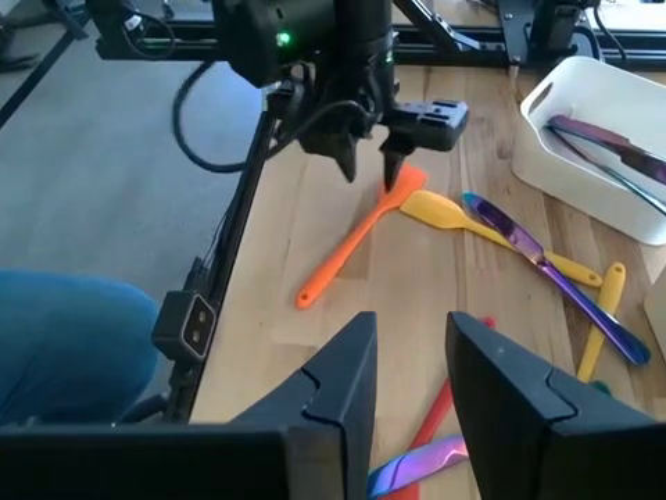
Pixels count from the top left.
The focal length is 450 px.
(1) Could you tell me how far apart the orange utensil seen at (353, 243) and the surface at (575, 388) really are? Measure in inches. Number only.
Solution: 15.3
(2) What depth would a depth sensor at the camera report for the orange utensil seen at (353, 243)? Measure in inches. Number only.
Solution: 17.8
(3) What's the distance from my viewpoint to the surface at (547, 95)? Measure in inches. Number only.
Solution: 19.1
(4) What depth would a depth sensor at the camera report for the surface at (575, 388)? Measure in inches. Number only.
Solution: 2.5
